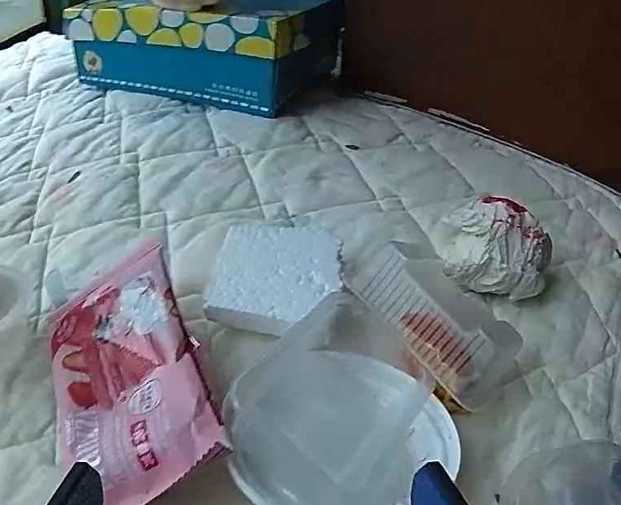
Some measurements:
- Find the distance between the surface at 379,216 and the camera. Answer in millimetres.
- 320 mm.
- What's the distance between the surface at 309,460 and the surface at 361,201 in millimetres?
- 189 mm.
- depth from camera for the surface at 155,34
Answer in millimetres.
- 380 mm.
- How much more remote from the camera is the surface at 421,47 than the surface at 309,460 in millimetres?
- 226 mm.
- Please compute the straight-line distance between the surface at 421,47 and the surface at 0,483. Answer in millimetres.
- 443 mm.
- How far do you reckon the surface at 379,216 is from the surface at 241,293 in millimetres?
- 125 mm.
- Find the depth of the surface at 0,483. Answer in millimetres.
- 172 mm.
